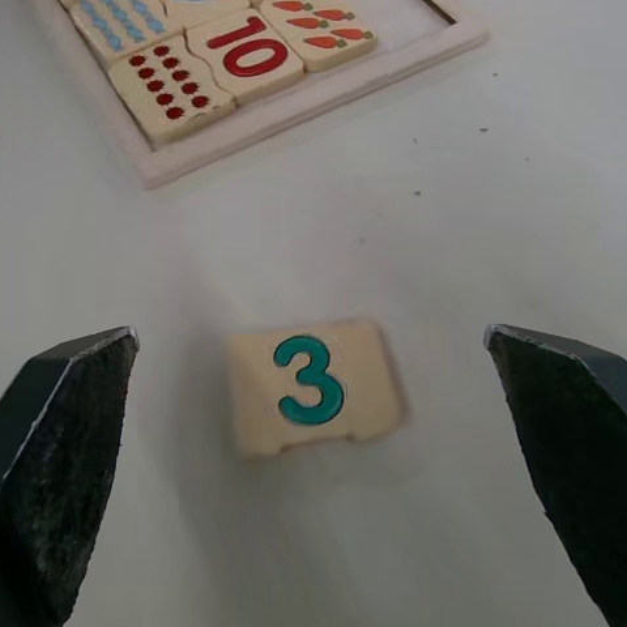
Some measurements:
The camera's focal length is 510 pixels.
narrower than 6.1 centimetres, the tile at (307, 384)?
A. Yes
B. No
A.
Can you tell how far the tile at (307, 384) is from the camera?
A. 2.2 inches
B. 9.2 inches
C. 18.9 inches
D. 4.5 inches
D.
